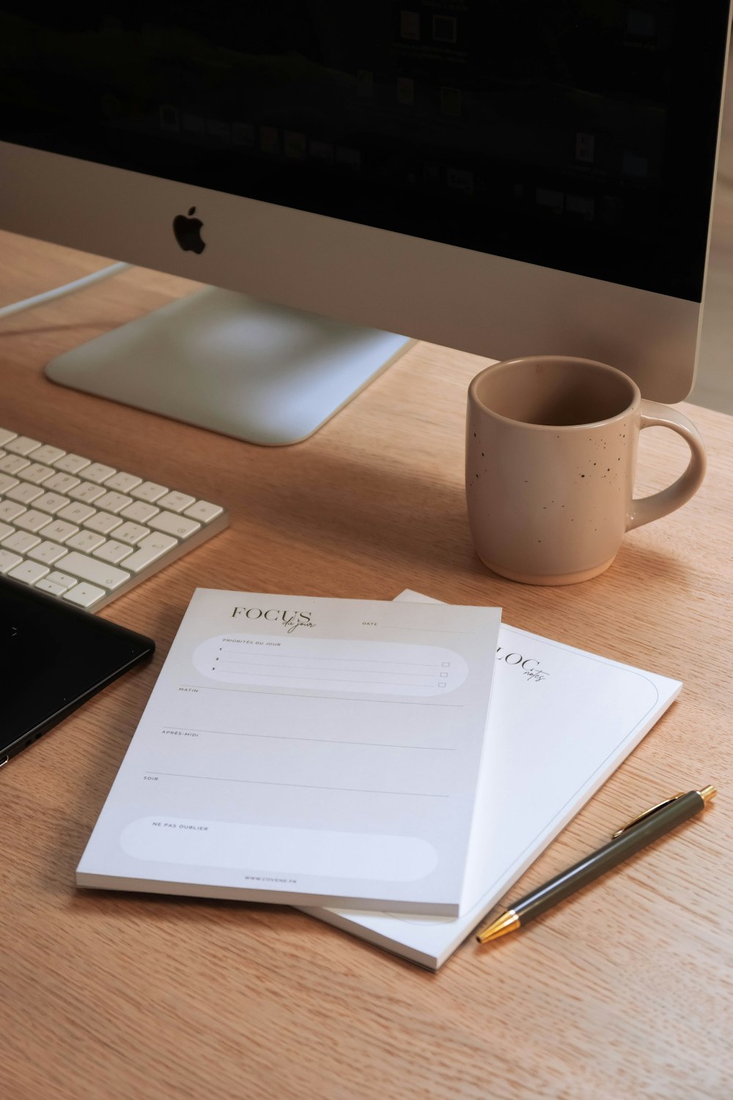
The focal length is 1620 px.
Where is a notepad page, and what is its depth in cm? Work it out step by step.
Pixel: (305, 754)
Edge pixels: (83, 853), (489, 688)
Size in pixels = √((489 − 83)² + (853 − 688)²) = 438 px
Actual size ≈ 17.7 cm
Distance from the camera = focal length × actual size ÷ size in pixels = 1620 × 17.7 ÷ 438 = 65.5 cm
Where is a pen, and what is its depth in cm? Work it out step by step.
Pixel: (601, 859)
Edge pixels: (478, 941), (713, 787)
Size in pixels = √((713 − 478)² + (941 − 787)²) = 281 px
Actual size ≈ 10.8 cm
Distance from the camera = focal length × actual size ÷ size in pixels = 1620 × 10.8 ÷ 281 = 62.3 cm
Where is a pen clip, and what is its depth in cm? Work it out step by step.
Pixel: (646, 814)
Edge pixels: (613, 835), (682, 791)
Size in pixels = √((682 − 613)² + (835 − 791)²) = 82 px
Actual size ≈ 3.2 cm
Distance from the camera = focal length × actual size ÷ size in pixels = 1620 × 3.2 ÷ 82 = 63.2 cm
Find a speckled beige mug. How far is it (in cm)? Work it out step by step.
Pixel: (561, 466)
Edge pixels: (523, 580), (596, 362)
Size in pixels = √((596 − 523)² + (580 − 362)²) = 230 px
Actual size ≈ 10.6 cm
Distance from the camera = focal length × actual size ÷ size in pixels = 1620 × 10.6 ÷ 230 = 74.7 cm
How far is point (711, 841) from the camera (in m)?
0.63
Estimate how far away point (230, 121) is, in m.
0.85
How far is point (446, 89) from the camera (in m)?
0.77
